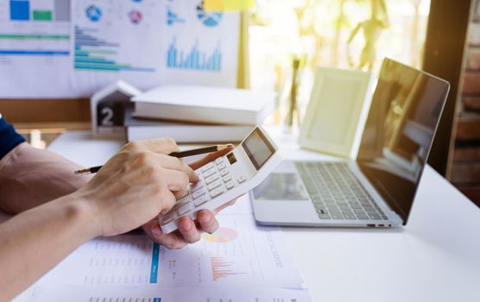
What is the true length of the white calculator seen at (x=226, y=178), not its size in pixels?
about 15 cm

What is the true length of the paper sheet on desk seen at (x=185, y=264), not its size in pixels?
about 28 cm

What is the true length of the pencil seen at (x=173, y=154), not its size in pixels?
about 19 cm

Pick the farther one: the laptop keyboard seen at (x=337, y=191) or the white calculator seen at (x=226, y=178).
the laptop keyboard

